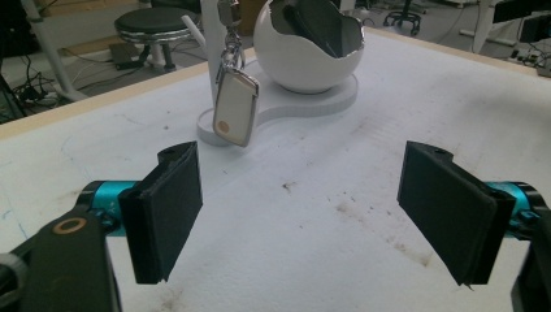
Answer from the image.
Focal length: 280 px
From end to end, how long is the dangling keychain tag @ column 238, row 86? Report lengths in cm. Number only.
6.6
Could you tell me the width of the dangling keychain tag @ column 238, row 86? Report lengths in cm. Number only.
3.8
